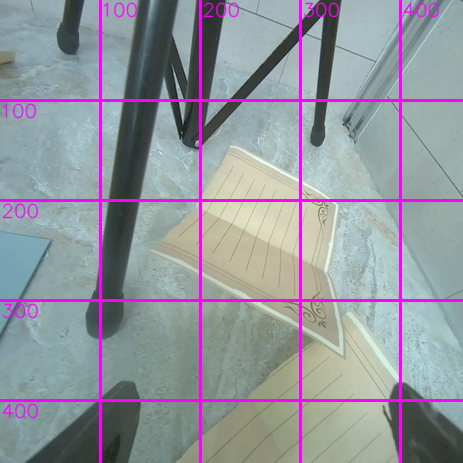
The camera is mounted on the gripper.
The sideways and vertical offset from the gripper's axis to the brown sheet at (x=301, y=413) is 0.026 m to the right and 0.076 m down.
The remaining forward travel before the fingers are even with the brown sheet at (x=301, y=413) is 0.042 m.
